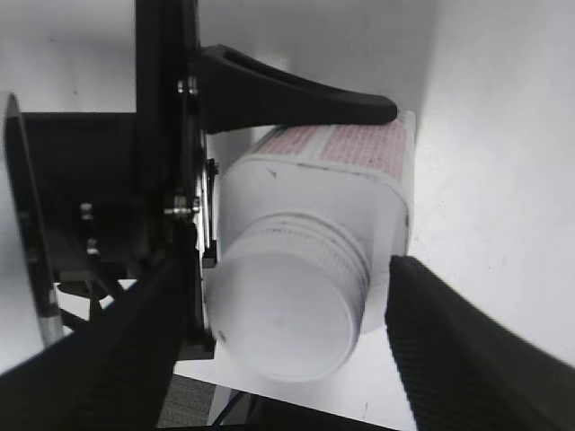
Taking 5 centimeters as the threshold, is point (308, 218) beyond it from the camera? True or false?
true

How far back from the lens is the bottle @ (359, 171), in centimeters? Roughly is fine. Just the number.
12

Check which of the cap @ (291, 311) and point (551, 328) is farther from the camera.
point (551, 328)

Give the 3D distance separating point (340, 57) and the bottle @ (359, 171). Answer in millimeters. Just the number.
93

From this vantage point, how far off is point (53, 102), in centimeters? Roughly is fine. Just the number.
25

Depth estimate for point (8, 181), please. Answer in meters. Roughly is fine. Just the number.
0.08

